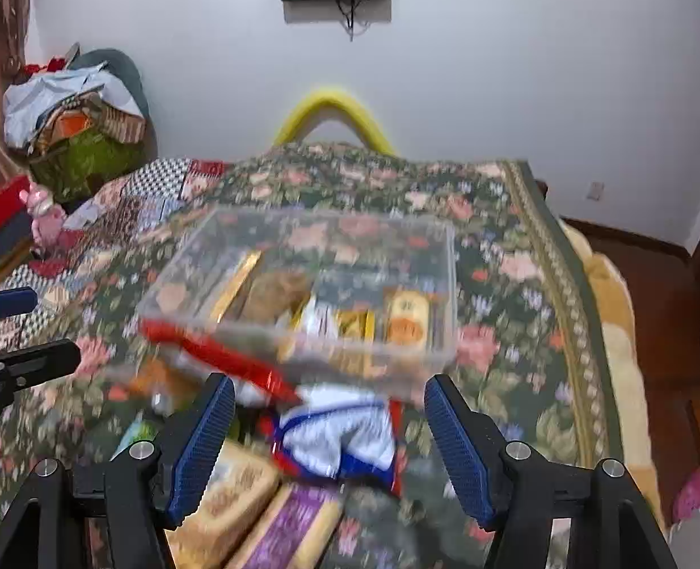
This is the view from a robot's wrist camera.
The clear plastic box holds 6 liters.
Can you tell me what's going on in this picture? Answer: A robot gripper is over a flowery bedspread with a clear plastic box holding a few snacks, more packaged food lying in front of it, and a pile of cloth and bags in the back left corner.
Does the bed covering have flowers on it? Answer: Yes, the bed covering has a floral pattern.
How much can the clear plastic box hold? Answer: 6 liters
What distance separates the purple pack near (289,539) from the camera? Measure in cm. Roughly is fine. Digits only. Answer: 16
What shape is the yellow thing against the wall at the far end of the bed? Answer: A curved arch
